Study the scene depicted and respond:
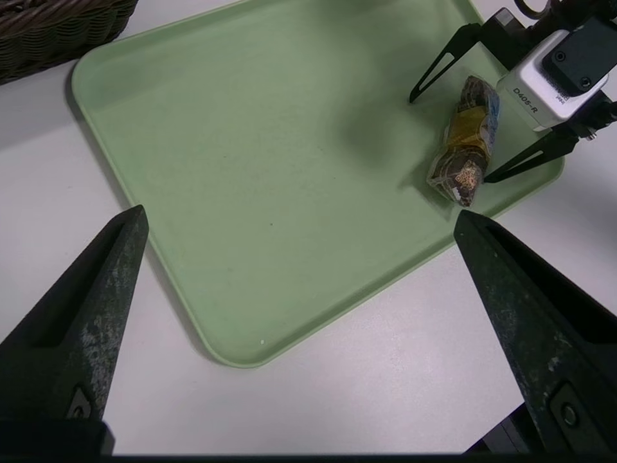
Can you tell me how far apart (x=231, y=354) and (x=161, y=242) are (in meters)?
0.10

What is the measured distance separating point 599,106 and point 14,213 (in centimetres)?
38.9

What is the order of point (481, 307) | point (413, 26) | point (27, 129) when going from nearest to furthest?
point (27, 129)
point (481, 307)
point (413, 26)

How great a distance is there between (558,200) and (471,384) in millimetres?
200

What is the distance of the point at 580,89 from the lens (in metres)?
0.25

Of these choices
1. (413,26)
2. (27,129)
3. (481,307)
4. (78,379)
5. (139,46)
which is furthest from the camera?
(413,26)

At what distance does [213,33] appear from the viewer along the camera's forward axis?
0.35 meters

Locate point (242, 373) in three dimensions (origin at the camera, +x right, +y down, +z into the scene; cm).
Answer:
(-4.8, 10.2, 29.4)

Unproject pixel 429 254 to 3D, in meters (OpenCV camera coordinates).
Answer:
(0.100, 0.019, 0.359)

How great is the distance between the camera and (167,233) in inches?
11.71

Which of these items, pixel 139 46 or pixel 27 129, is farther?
pixel 139 46

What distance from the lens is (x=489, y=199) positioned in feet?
1.28

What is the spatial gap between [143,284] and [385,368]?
0.638 feet

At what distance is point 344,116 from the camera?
14.40 inches

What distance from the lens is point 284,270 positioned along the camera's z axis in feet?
1.04

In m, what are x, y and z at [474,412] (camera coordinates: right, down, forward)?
(0.131, 0.144, 0.340)

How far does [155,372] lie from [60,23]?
23.3cm

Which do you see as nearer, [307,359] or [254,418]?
[254,418]

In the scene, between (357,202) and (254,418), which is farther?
(357,202)

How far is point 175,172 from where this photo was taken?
0.31 metres

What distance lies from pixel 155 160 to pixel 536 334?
0.927ft

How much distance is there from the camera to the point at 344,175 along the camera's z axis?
0.35m

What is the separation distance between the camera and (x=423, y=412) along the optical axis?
1.075 feet
